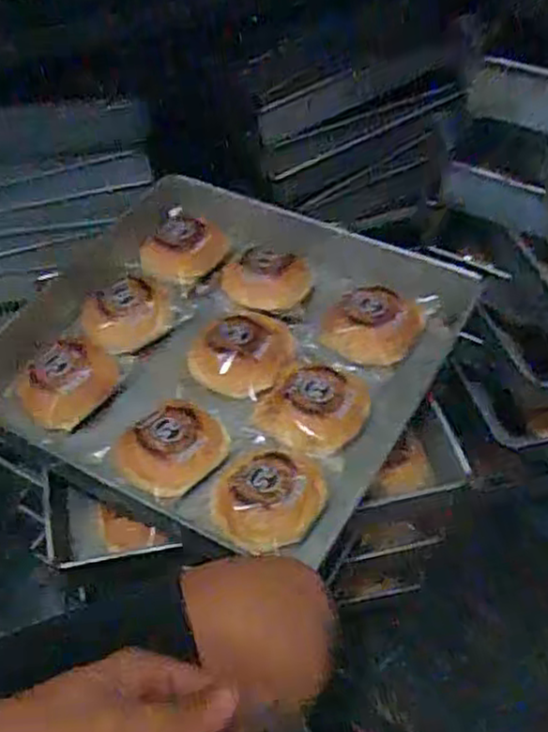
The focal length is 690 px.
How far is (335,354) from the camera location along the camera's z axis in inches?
29.35

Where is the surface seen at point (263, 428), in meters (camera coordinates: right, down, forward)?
(-0.011, 0.062, 0.682)

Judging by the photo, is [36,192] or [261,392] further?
[36,192]

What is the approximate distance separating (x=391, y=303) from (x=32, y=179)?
51.8 centimetres

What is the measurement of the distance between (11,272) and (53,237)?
82 mm

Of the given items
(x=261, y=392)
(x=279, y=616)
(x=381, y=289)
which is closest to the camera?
(x=279, y=616)

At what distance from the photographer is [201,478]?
643 millimetres

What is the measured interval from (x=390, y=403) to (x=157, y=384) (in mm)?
239

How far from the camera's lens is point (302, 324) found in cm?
76.6

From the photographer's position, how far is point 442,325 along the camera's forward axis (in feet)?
2.558

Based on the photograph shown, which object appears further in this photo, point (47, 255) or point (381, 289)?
point (47, 255)

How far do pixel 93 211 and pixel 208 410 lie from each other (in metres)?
0.454

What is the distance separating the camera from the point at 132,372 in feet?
2.370

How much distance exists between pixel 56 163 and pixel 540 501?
0.834 metres

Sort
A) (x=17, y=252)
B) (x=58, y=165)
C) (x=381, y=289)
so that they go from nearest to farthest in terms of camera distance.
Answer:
(x=381, y=289)
(x=58, y=165)
(x=17, y=252)

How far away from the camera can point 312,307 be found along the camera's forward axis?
78.5 centimetres

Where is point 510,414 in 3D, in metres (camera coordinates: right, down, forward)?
(0.310, 0.066, 0.938)

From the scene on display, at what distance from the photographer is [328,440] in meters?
0.671

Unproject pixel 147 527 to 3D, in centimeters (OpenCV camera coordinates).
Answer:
(-12.5, 15.9, 66.6)

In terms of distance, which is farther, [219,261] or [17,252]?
[17,252]

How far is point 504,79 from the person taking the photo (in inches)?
29.68

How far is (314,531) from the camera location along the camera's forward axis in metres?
0.604

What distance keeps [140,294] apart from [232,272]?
11.8cm
